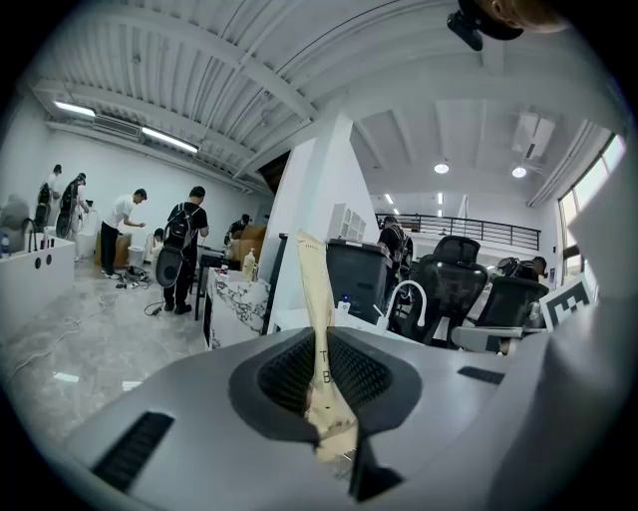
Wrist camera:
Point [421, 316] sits 54.1 centimetres from the camera.
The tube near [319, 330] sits 10.3 centimetres from the camera.
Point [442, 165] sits 382.1 centimetres from the camera.
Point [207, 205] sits 313.6 centimetres from the camera.
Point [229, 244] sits 205.3 centimetres from the camera.
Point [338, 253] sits 124.2 centimetres from the camera.
